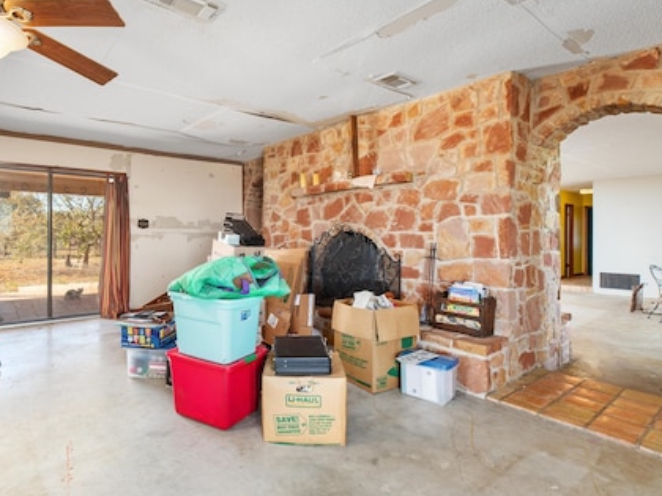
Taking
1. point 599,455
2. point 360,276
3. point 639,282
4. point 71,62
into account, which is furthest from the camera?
point 639,282

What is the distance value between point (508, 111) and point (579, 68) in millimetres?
590

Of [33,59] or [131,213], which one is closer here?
[33,59]

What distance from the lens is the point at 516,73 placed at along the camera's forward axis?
11.0ft

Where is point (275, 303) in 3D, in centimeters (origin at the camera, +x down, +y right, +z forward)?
(54, -58, 380)

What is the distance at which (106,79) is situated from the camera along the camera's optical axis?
2.20m

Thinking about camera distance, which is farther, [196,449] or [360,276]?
[360,276]

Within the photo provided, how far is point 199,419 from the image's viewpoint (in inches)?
99.5

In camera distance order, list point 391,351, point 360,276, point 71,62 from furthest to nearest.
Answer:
point 360,276 > point 391,351 > point 71,62

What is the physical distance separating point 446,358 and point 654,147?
16.1 ft

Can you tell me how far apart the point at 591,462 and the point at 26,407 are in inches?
141

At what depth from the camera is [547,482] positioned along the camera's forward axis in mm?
2227

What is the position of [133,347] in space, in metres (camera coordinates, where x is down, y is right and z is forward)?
(0.87, -1.74, 3.19)

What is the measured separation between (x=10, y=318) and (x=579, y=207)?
13.4 meters

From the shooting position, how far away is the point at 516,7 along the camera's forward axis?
2361 mm

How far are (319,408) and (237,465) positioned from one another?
0.55m

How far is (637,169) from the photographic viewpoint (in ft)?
25.6

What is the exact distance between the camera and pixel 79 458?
2012mm

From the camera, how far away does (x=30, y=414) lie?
2417 mm

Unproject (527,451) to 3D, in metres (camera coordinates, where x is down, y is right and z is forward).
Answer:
(1.16, 1.08, 2.52)

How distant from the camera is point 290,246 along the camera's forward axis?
5225mm

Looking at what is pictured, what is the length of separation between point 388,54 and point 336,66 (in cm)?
40

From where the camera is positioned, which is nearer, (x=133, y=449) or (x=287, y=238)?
(x=133, y=449)
